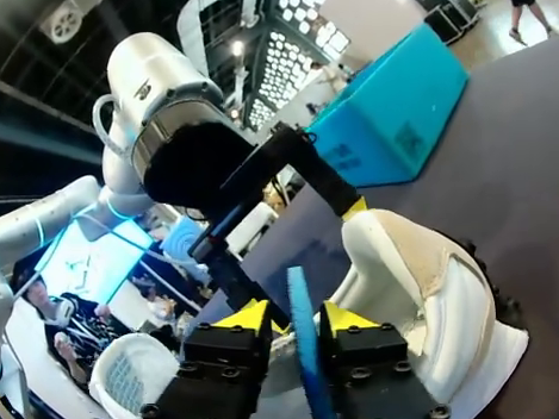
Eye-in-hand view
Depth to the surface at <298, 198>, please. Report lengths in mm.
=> About 820 mm from the camera.
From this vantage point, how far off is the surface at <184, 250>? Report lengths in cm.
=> That's 292.3 cm.
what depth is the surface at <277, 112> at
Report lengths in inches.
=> I'd say 282.5 in.
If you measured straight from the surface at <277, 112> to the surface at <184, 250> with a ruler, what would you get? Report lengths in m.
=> Looks like 5.567 m.
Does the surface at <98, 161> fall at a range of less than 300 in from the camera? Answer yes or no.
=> Yes.
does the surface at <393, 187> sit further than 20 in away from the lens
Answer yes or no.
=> No.
